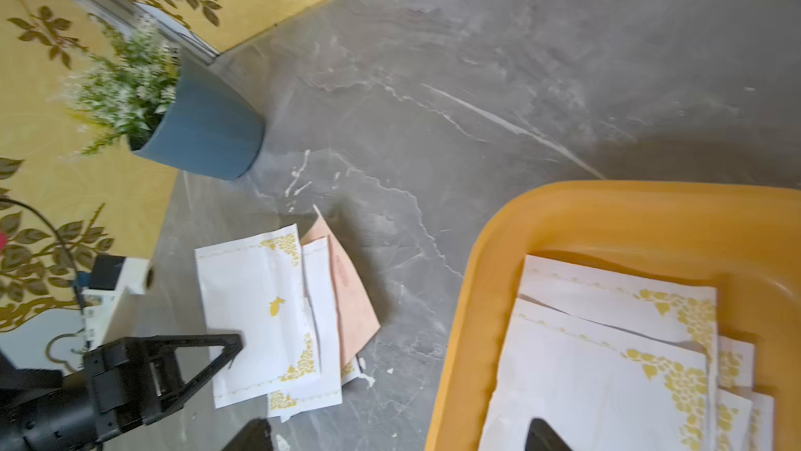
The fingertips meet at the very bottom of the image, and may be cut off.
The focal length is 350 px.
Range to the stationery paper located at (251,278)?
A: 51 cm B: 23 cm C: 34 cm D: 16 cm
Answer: C
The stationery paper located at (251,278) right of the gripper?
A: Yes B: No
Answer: B
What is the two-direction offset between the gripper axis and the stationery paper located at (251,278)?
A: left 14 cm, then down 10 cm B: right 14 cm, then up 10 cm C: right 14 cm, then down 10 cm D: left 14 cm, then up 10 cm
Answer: A
